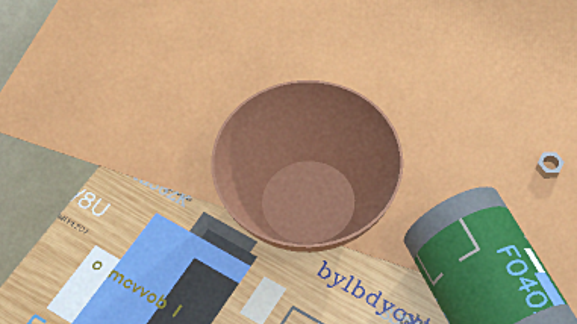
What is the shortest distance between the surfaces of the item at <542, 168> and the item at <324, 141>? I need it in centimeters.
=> 11.1
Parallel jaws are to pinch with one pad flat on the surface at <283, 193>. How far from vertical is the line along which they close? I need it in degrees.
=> 0
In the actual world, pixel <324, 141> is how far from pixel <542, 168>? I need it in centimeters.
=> 15.1
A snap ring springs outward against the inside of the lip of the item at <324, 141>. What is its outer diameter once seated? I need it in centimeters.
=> 11.6
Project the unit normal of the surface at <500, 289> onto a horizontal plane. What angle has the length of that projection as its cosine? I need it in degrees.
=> 77
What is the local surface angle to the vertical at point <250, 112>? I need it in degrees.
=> 16
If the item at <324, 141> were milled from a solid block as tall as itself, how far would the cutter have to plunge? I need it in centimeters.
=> 5.7
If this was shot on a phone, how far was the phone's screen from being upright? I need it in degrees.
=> 60
